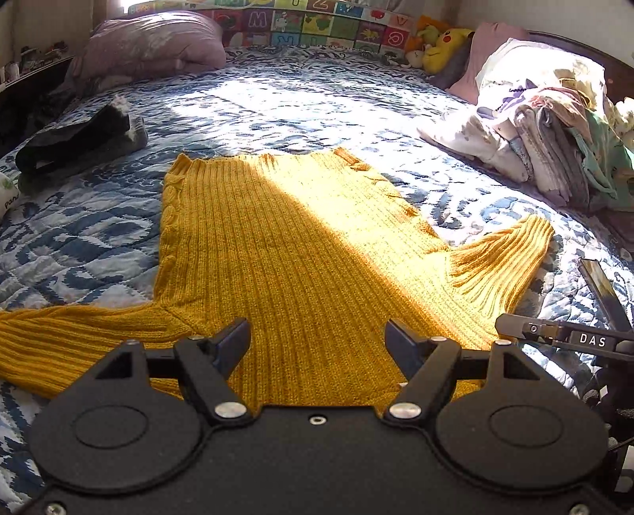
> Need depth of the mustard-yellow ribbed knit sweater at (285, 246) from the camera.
Roughly 10.2 in.
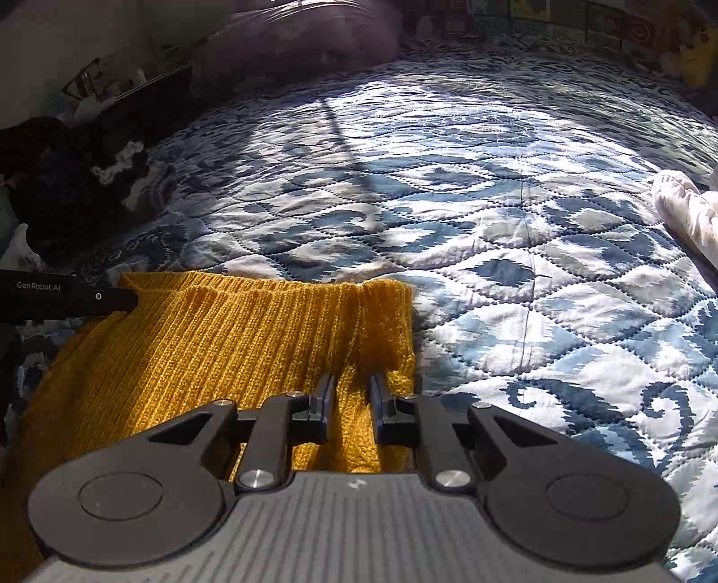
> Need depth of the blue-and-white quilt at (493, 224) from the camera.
Roughly 8.4 in.
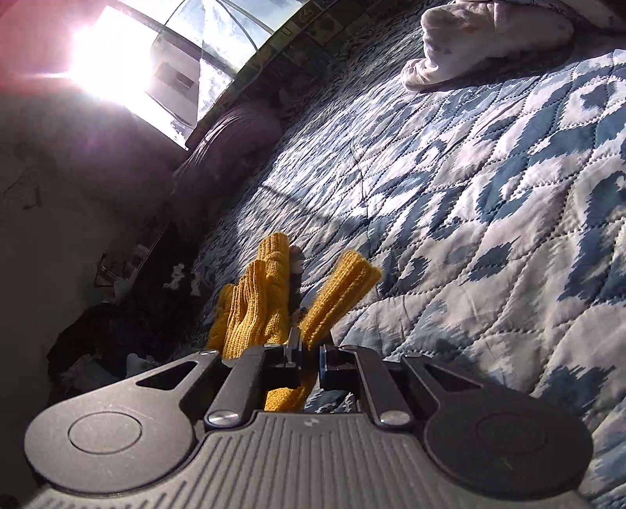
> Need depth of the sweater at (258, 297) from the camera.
Roughly 11.2 in.
